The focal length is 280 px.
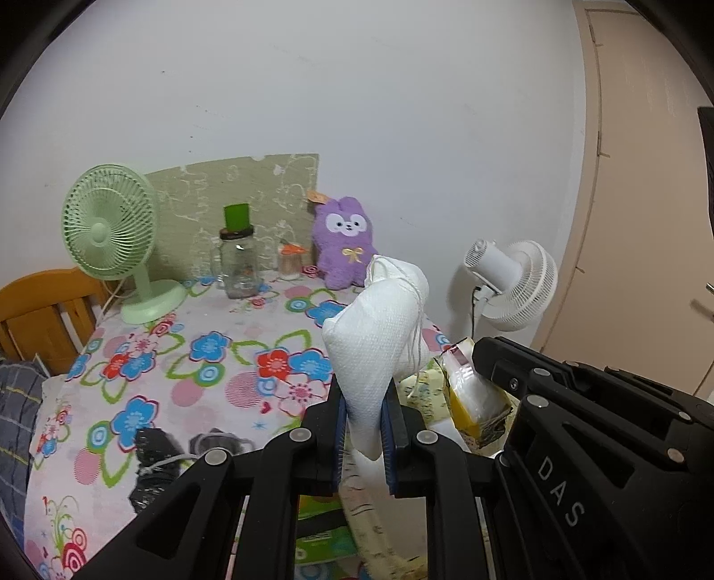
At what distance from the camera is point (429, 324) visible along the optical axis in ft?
1.61

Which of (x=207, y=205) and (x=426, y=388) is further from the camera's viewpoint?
(x=207, y=205)

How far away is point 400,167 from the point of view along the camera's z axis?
625 millimetres

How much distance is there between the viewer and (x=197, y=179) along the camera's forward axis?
48.8cm

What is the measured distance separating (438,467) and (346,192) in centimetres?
65.4

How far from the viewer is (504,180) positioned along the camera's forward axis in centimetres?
72.3

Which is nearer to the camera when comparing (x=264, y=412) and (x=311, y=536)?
(x=311, y=536)

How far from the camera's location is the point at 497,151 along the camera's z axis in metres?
0.67

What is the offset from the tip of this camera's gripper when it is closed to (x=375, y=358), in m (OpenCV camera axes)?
(0.006, -0.018, -0.031)

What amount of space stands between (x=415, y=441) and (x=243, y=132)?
0.65 meters

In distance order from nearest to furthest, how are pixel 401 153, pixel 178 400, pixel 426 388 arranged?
pixel 426 388 → pixel 178 400 → pixel 401 153

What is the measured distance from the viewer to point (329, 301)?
1.750 ft

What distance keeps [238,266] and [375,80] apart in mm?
540

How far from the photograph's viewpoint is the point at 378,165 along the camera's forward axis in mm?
608

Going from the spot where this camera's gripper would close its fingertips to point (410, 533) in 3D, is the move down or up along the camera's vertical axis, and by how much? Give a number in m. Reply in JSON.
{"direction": "down", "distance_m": 0.163}

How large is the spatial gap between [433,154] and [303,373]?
63.3 cm

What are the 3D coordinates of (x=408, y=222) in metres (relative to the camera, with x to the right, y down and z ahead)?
(0.134, -0.244, 0.714)

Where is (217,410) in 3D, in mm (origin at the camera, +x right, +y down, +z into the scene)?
(-176, 123, 293)

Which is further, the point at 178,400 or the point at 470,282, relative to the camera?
the point at 470,282

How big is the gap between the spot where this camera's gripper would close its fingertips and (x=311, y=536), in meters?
0.16

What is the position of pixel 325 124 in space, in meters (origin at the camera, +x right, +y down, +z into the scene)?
(-0.079, -0.428, 0.519)

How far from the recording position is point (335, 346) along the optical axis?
94 millimetres

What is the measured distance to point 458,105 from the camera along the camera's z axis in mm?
560

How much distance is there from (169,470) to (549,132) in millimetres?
1290

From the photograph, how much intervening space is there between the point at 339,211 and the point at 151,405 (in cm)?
52.6

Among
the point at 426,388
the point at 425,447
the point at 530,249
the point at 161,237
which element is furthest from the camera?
the point at 530,249

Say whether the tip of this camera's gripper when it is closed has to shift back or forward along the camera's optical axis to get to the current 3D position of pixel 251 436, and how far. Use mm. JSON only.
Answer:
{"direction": "forward", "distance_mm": 141}
